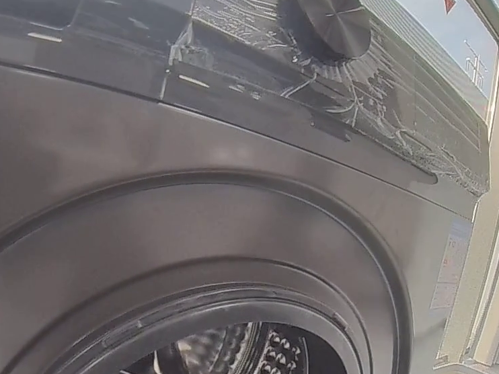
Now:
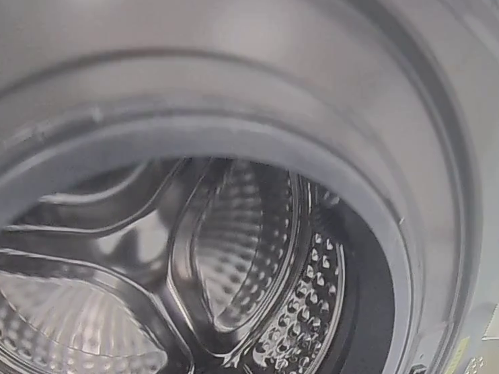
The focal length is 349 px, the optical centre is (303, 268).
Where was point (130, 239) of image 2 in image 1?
hidden
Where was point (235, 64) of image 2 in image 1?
[219, 263]
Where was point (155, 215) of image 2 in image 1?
hidden
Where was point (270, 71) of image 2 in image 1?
[243, 260]
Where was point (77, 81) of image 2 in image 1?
[118, 302]
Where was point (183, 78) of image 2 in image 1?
[187, 283]
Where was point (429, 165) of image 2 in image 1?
[362, 282]
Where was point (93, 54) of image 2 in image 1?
[125, 282]
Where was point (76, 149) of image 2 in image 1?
[126, 348]
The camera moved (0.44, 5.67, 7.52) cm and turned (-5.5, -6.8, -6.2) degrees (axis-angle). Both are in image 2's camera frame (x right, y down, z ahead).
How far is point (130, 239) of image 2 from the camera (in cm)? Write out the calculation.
Match in image 1: hidden, so can't triangulate
Depth by eye: about 39.2 cm
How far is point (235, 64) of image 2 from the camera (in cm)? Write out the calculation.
Match in image 1: (219, 263)
Lens distortion: too large to triangulate
Depth by eye: about 12.8 cm
